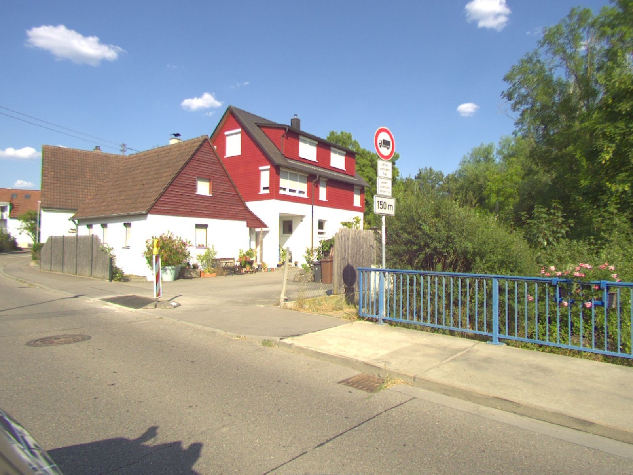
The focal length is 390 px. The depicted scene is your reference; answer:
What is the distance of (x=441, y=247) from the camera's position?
23.5ft

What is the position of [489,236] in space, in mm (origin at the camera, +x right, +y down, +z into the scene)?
(3616, -19, 8142)

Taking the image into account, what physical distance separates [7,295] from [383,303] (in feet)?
41.8

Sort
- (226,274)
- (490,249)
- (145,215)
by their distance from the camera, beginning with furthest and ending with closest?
(226,274)
(145,215)
(490,249)

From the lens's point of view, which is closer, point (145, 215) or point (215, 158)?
point (145, 215)

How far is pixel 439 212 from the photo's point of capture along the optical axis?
25.7ft

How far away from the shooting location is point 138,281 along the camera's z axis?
18.1m

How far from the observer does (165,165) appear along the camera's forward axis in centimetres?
2122

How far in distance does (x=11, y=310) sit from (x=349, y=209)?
23460mm

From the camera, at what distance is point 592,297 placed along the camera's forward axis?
4.92 metres

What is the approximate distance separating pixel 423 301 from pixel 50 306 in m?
10.0

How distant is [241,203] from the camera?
22468mm

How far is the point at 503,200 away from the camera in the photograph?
3826 cm

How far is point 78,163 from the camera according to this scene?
36.9m

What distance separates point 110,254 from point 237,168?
1148 cm

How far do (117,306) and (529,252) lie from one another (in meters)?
10.1

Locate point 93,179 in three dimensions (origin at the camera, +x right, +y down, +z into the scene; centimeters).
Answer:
(-2027, -519, 3668)

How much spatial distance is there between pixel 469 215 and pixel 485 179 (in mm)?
43565

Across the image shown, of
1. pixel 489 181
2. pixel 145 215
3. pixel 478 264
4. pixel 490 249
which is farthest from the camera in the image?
pixel 489 181

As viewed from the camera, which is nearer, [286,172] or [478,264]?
[478,264]

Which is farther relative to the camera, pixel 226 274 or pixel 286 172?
pixel 286 172

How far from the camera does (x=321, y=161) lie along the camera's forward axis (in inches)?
1122

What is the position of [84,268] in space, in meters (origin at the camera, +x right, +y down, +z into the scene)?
(-10.36, 1.33, 18.03)
